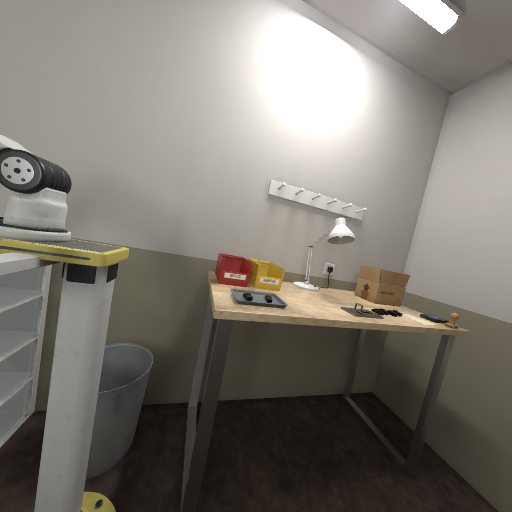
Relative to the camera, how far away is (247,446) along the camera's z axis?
3.431 feet

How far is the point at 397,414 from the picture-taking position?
1482mm

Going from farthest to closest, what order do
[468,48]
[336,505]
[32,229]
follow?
[468,48]
[336,505]
[32,229]

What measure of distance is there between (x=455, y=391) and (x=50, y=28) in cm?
288.4

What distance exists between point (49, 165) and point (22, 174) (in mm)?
51

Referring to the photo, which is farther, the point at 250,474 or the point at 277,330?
the point at 277,330

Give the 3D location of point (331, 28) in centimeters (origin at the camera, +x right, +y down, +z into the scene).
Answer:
(47.0, -141.7, 118.2)

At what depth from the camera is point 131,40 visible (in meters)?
0.923

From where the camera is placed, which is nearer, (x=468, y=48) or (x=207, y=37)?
(x=207, y=37)

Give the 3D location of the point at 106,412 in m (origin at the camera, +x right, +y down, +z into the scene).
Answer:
(-0.606, 0.635, 0.770)

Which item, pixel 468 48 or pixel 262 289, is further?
pixel 468 48

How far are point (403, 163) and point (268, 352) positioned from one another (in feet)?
5.770

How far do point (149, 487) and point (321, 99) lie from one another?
221.8 centimetres

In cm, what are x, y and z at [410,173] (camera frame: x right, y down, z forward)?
(122.1, -65.2, 150.0)

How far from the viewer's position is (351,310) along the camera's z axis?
2.884 feet

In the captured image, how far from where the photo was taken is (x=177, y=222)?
1.084 metres

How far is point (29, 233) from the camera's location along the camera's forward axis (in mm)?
404

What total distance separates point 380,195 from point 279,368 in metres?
1.507

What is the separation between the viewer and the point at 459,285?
4.152 ft

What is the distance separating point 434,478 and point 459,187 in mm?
1825

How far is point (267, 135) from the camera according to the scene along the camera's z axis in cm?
115.9

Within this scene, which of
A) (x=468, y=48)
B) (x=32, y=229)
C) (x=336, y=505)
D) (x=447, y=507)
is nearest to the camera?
(x=32, y=229)

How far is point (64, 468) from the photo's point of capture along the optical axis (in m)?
0.493
